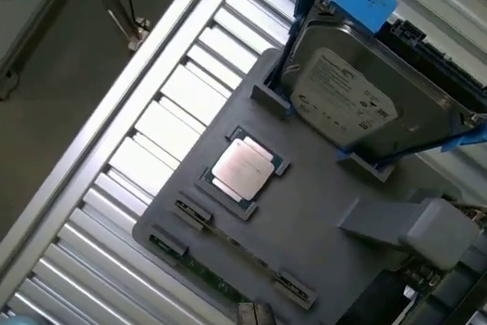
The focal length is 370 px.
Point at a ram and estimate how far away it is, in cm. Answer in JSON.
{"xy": [222, 281], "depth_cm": 32.0}
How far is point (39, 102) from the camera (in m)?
1.182
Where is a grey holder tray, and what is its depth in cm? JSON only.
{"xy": [317, 234], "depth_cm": 32.1}
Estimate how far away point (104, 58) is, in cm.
116.9
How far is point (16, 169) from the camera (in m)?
1.195
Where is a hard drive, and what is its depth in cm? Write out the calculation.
Pixel: (365, 86)
Endpoints: (299, 29), (445, 138)
Apparent size = √((445 − 299)² + (138 − 29)²) = 182 px
Real size ≈ 9.9 cm
Distance = focal length × real size ÷ apparent size = 370 × 9.9 ÷ 182 = 20.1 cm
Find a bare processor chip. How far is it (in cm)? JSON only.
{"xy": [243, 168], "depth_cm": 30.6}
